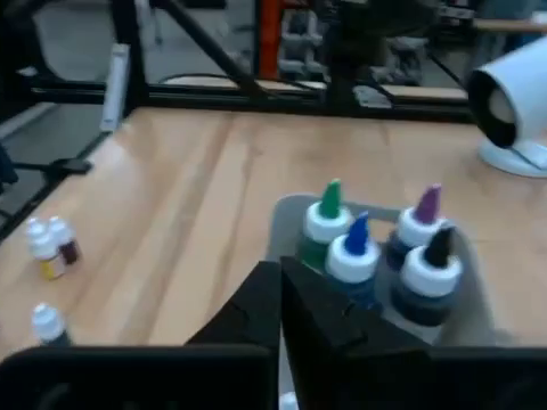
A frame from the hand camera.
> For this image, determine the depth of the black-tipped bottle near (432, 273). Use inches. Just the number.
8.2
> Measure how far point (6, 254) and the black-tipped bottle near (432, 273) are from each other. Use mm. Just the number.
367
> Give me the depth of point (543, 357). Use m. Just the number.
0.038
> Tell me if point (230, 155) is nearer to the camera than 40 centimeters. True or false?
False.
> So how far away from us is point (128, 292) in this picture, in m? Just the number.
0.308
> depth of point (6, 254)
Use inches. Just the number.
13.2
